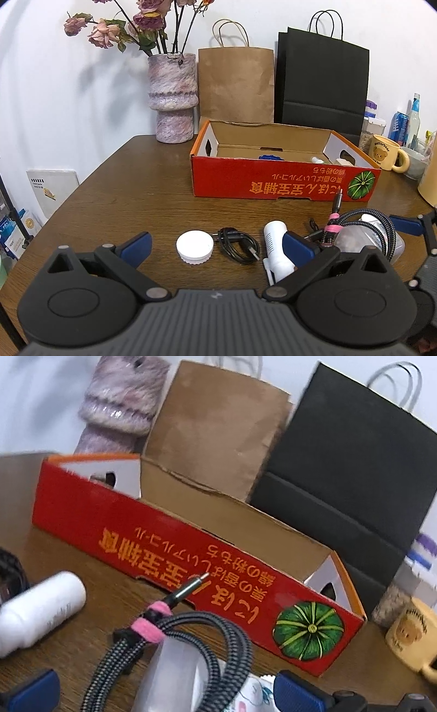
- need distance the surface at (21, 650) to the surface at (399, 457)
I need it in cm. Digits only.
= 52.4
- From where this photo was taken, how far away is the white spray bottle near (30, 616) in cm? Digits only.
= 15.7
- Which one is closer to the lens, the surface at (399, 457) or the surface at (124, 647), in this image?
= surface at (124, 647)
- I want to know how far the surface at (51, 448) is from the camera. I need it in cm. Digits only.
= 68.1
